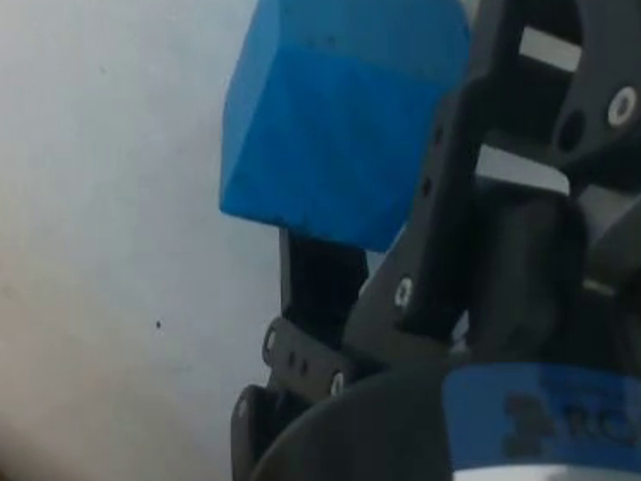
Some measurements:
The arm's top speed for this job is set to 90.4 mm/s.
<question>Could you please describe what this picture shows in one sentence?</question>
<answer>A blue block sits by the dark fingers of a robot gripper, over a plain pale surface.</answer>
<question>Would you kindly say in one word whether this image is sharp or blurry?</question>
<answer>Blurry</answer>
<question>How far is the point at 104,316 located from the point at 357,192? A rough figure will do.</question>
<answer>Roughly 12 centimeters</answer>
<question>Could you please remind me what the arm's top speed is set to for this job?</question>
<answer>The arm's top speed is set to 90.4 mm/s.</answer>
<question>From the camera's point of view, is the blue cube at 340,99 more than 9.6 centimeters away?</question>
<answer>Yes</answer>
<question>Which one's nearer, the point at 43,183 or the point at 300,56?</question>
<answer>The point at 300,56</answer>
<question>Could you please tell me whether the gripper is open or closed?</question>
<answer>The gripper looks open, with its fingers apart.</answer>
